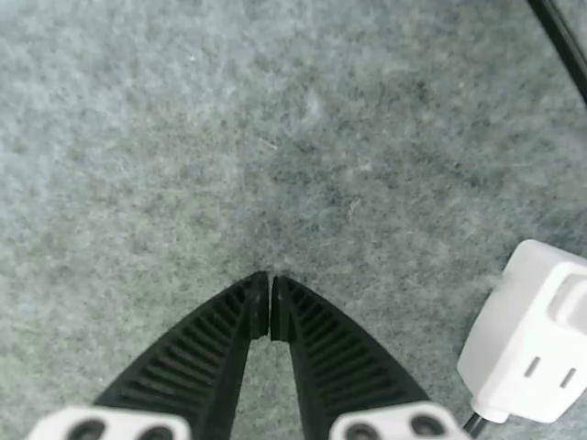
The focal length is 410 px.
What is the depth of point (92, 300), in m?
0.12
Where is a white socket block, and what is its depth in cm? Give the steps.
Position in the image: (532, 344)
Opposite edges: (521, 242), (521, 416)
Span in pixels = 416 - 242 = 174 px
Real span ~ 5.1 cm
Distance = focal length * real span / span in pixels = 410 * 5.1 / 174 = 12.0 cm
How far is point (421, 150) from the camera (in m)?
0.12
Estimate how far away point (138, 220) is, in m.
0.12
